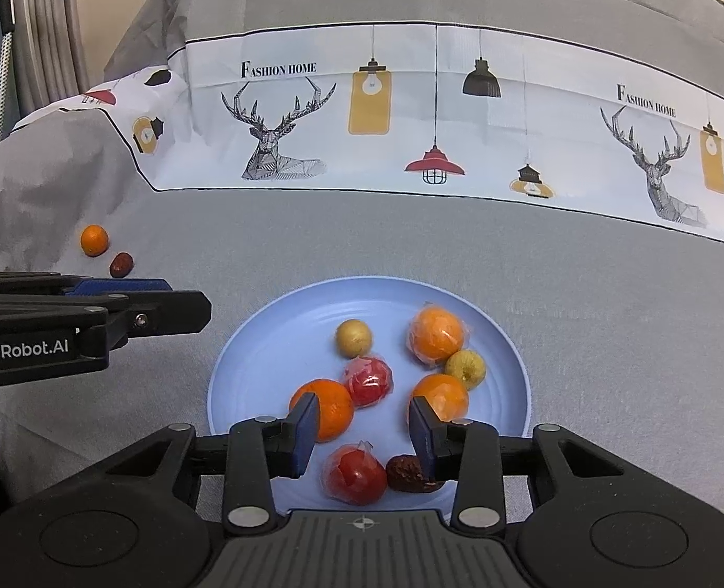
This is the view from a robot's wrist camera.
Prompt: Pixel (696, 338) and pixel (416, 0): which one is nearer to the camera?
Response: pixel (696, 338)

Prompt: Tell me the distance from the viewpoint to pixel (615, 396). Answer in meters. Just the number.
Response: 0.238

Prompt: Which is the more faraway one, pixel (233, 353) or pixel (48, 326)?
Response: pixel (233, 353)

